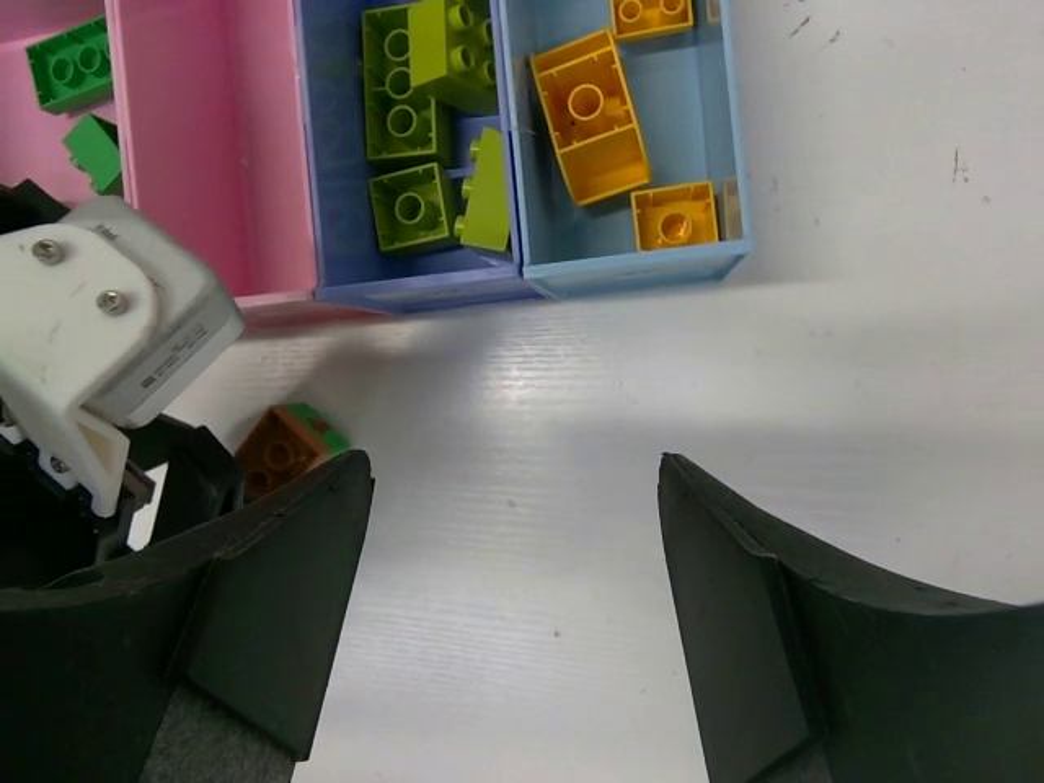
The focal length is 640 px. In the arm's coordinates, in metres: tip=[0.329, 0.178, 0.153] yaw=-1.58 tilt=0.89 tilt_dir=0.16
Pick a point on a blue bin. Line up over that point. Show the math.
Blue bin: pixel (687, 98)
Spot straight below the gripper: (590, 430)
Gap right in the picture ~ 0.043 m
Gap up in the picture ~ 0.141 m
Picture right, in the arm's axes = (cos(yaw), sin(yaw)) = (cos(-1.58), sin(-1.58)) = (-0.009, -1.000)
Picture up, in the arm's axes = (-sin(yaw), cos(yaw)) = (1.000, -0.009)
Move = gap right * picture right + gap up * picture up = 0.043 * (-0.009, -1.000) + 0.141 * (1.000, -0.009) = (0.141, -0.044) m
New position = tip + move = (0.329, 0.178) + (0.141, -0.044) = (0.470, 0.134) m
Distance to move = sqrt(0.141**2 + (-0.044)**2) = 0.148 m
Lined up before the move (within 0.02 m)? 0.148 >= 0.02, so no
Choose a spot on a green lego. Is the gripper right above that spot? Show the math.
Green lego: pixel (70, 66)
Spot straight below the gripper: (590, 430)
Gap right in the picture ~ -0.255 m
Gap up in the picture ~ 0.180 m
Picture right, in the arm's axes = (cos(yaw), sin(yaw)) = (cos(-1.58), sin(-1.58)) = (-0.009, -1.000)
Picture up, in the arm's axes = (-sin(yaw), cos(yaw)) = (1.000, -0.009)
Move = gap right * picture right + gap up * picture up = -0.255 * (-0.009, -1.000) + 0.180 * (1.000, -0.009) = (0.182, 0.253) m
New position = tip + move = (0.329, 0.178) + (0.182, 0.253) = (0.511, 0.431) m
Distance to move = sqrt(0.182**2 + 0.253**2) = 0.312 m
Lined up (within 0.02 m)? 0.312 >= 0.02, so no
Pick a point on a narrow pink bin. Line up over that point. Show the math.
Narrow pink bin: pixel (204, 69)
Spot straight below the gripper: (590, 430)
Gap right in the picture ~ -0.171 m
Gap up in the picture ~ 0.163 m
Picture right, in the arm's axes = (cos(yaw), sin(yaw)) = (cos(-1.58), sin(-1.58)) = (-0.009, -1.000)
Picture up, in the arm's axes = (-sin(yaw), cos(yaw)) = (1.000, -0.009)
Move = gap right * picture right + gap up * picture up = -0.171 * (-0.009, -1.000) + 0.163 * (1.000, -0.009) = (0.165, 0.170) m
New position = tip + move = (0.329, 0.178) + (0.165, 0.170) = (0.494, 0.348) m
Distance to move = sqrt(0.165**2 + 0.170**2) = 0.237 m
Lined up before the move (within 0.02 m)? 0.237 >= 0.02, so no
